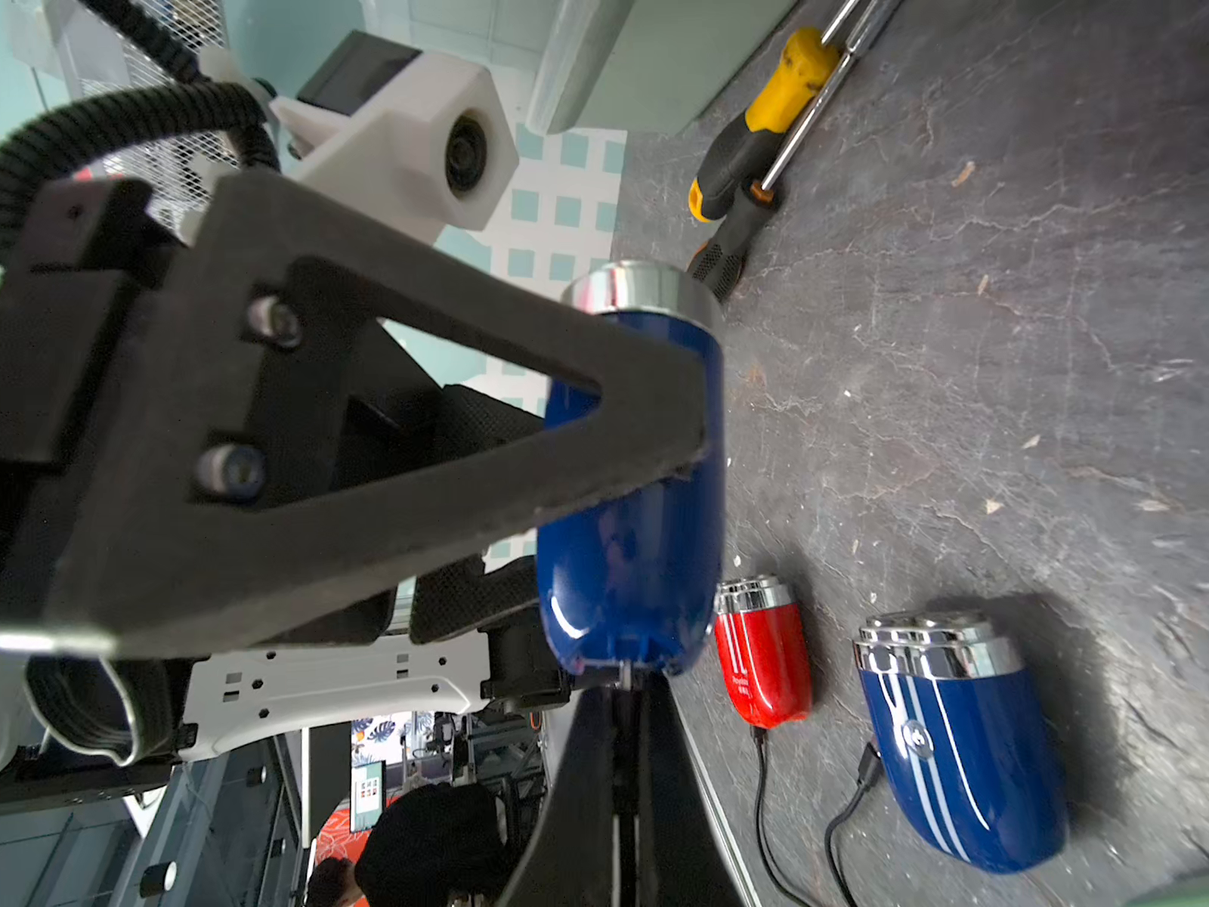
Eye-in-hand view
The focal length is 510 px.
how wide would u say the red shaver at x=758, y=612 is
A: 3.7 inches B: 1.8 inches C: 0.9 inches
B
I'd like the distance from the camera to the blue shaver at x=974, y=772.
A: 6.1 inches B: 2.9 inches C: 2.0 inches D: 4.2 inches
A
